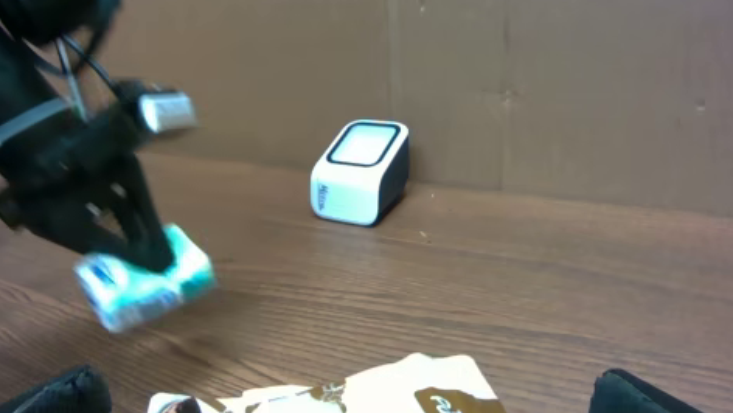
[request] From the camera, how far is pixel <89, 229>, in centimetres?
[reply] 30
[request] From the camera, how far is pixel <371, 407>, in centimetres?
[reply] 29
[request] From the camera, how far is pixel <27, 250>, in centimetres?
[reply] 58
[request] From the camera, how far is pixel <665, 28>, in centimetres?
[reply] 50
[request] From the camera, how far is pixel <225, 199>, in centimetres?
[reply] 68
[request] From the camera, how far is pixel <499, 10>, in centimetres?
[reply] 56
